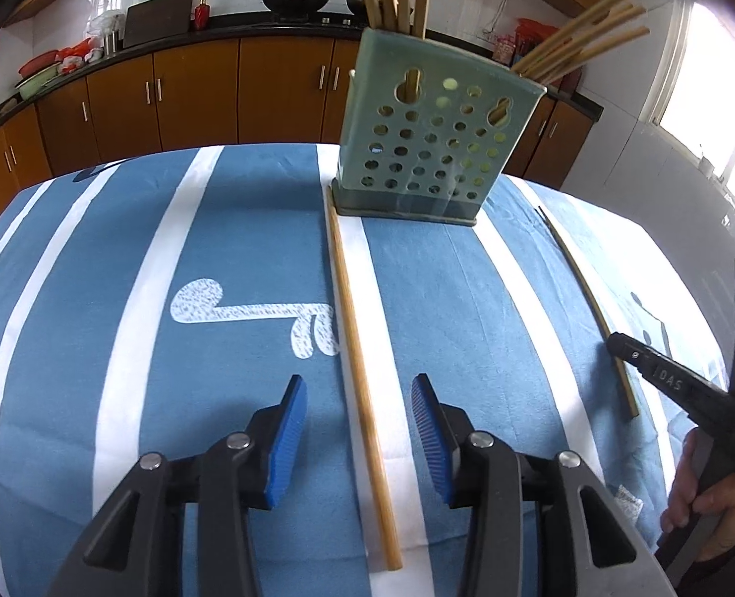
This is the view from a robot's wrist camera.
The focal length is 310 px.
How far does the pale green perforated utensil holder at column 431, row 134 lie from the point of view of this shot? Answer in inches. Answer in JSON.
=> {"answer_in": 7.4}
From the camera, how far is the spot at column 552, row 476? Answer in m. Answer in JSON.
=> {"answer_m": 0.060}
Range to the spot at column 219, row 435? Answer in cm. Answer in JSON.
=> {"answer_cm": 11.7}
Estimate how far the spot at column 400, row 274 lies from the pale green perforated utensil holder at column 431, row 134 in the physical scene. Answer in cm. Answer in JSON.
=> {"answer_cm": 10.3}
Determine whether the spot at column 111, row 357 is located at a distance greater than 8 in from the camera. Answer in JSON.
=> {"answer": false}
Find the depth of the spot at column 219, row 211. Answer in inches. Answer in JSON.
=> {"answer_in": 8.4}
